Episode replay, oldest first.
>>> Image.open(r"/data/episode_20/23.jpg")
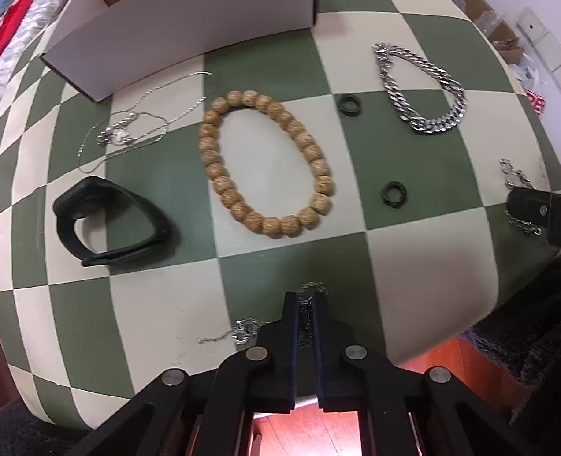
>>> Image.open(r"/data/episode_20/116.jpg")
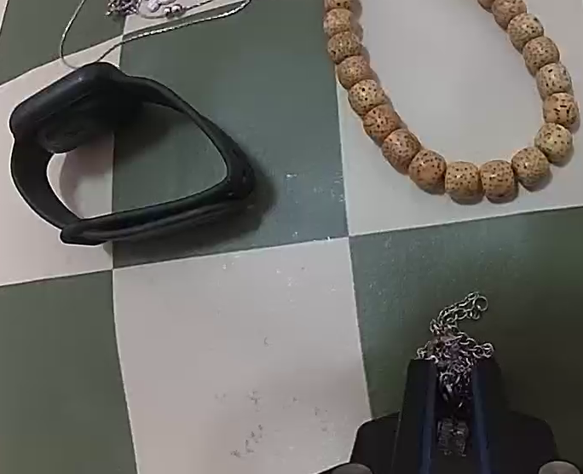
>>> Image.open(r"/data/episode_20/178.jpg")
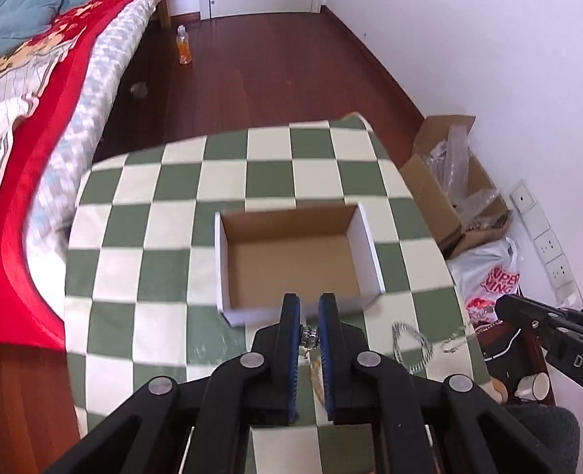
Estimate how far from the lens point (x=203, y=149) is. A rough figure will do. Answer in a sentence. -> Looking through the camera, point (x=203, y=149) is about 469 millimetres away.
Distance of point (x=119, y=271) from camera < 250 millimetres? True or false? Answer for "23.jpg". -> true
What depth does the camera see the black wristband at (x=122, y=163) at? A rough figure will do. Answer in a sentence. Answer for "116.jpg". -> From where the picture was taken, the black wristband at (x=122, y=163) is about 156 millimetres away.
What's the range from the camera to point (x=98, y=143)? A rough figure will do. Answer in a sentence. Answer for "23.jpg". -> The scene depth at point (x=98, y=143) is 149 millimetres.
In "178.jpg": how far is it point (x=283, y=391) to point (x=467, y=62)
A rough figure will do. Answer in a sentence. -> The 3D distance between point (x=283, y=391) and point (x=467, y=62) comes to 1124 millimetres.
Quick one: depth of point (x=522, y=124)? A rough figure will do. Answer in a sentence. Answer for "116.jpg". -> The camera sees point (x=522, y=124) at a depth of 121 millimetres.
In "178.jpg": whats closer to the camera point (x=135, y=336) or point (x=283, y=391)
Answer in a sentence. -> From the camera's viewpoint, the closer of point (x=135, y=336) and point (x=283, y=391) is point (x=283, y=391).
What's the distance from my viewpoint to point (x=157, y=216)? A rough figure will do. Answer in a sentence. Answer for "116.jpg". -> The camera sees point (x=157, y=216) at a depth of 131 millimetres.
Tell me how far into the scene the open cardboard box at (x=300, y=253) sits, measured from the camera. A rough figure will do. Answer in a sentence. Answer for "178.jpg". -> The open cardboard box at (x=300, y=253) sits 391 millimetres from the camera.
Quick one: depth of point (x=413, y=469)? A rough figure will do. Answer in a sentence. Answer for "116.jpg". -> Point (x=413, y=469) has a depth from the camera of 76 millimetres.
